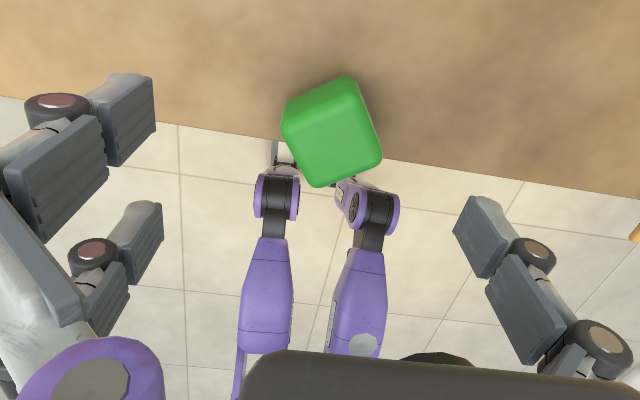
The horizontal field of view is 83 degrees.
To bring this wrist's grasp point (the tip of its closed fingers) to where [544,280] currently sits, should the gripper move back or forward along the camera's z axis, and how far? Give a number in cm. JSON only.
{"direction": "back", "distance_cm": 3.7}

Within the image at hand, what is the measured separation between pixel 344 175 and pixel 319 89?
2.20 inches

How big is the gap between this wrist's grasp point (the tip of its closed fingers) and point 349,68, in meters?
0.115

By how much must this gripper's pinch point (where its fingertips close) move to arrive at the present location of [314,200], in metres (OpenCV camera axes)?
(-0.019, 0.005, 1.174)

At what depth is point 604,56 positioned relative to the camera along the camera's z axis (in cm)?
23.1

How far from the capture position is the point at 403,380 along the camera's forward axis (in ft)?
0.080

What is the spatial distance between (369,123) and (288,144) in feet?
0.161

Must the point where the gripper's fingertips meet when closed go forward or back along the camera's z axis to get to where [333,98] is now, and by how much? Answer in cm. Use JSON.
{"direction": "forward", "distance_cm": 5.1}

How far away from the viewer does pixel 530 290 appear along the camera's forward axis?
113 mm

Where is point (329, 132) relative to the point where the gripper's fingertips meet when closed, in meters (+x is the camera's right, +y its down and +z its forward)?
(0.007, -0.035, 0.056)

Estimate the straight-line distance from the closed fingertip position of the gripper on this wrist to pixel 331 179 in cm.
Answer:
7.5

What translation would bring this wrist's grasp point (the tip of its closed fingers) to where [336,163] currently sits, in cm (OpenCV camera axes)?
(1.1, -1.9, 6.7)

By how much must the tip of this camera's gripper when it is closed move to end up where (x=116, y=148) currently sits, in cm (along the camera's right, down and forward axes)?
(-6.0, -1.2, -4.5)

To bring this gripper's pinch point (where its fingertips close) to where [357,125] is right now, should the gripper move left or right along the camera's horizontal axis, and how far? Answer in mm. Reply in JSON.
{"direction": "right", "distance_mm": 23}

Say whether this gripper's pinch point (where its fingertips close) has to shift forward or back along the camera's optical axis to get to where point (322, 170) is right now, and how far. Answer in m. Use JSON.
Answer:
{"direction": "forward", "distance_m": 0.070}

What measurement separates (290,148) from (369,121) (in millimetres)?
49

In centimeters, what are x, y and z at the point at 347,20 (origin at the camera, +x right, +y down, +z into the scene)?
(1.6, -10.7, 21.7)

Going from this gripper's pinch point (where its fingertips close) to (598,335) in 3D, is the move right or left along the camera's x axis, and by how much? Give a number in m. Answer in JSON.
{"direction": "right", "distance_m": 0.078}

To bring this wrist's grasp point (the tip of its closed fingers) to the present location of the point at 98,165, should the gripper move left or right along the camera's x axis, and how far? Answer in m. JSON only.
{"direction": "left", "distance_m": 0.059}

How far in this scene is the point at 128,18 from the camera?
0.707 feet
